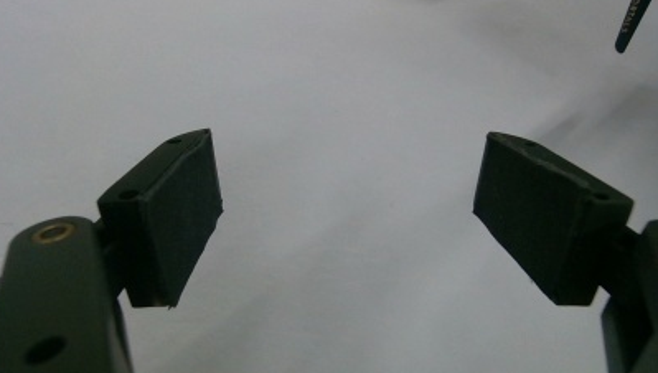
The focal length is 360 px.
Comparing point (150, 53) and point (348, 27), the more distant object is point (348, 27).
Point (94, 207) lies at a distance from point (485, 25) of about 12.7 inches.
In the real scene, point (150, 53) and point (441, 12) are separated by 9.4 inches, point to point.
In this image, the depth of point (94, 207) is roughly 6.1 inches.
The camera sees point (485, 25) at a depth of 12.3 inches.
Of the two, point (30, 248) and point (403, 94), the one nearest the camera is point (30, 248).
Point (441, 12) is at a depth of 12.3 inches.
